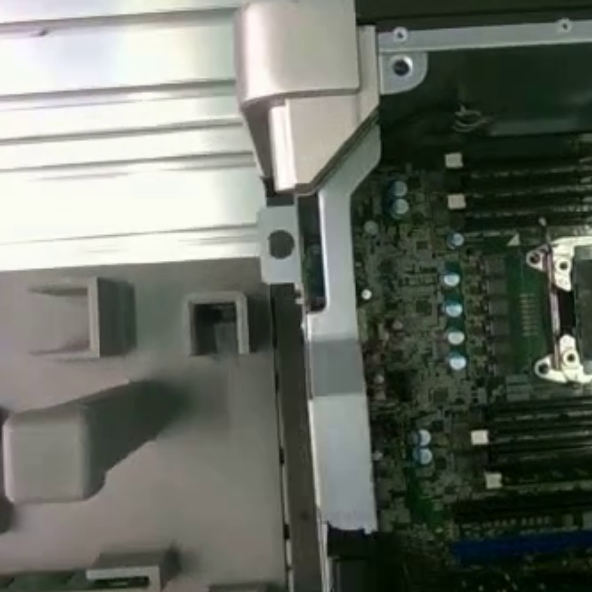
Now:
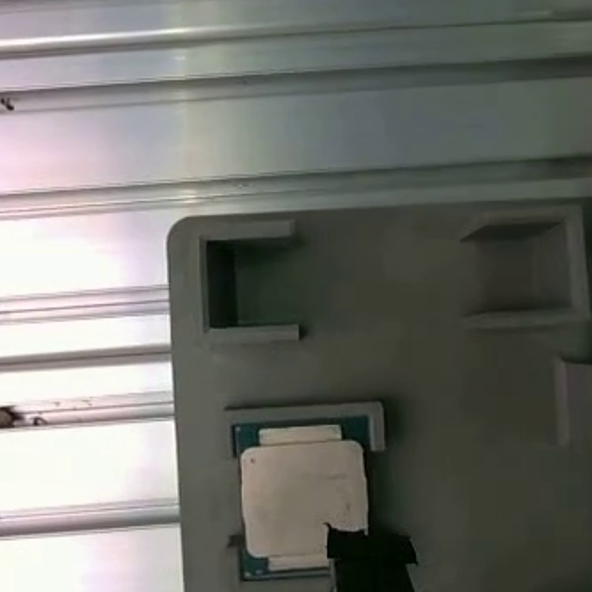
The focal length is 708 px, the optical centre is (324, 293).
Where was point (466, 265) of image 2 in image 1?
[62, 313]
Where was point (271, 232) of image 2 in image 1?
out of view
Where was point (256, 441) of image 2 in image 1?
out of view
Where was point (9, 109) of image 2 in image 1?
out of view
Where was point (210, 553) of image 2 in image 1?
out of view
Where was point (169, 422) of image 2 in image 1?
out of view
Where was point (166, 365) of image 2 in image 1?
out of view
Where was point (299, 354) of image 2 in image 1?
out of view
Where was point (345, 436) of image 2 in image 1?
out of view
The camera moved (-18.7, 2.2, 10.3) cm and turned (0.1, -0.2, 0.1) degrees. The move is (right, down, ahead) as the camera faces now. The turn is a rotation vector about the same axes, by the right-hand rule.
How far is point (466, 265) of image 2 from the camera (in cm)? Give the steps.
In image 1: (62, 313)
Lens distortion: small
Without the rotation = (62, 313) rotated by (-0.1, 0.2, -0.1) degrees = (65, 315)
Shift in x = 65 − 466 = -401 px
Pixels from centre = 65 − 324 = -259 px
Depth = (focal length × move right − pixels from centre × move ahead) / shift = (708 × (-18.7) − (-259) × 10.3) / (-401) = (-13239.6 − (-2667.7)) / (-401) = -10571.9 / (-401) = 26.4 cm
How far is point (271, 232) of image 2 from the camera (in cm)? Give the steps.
In image 1: out of view, so can't triangulate
Estimated depth ≈ 22.5 cm
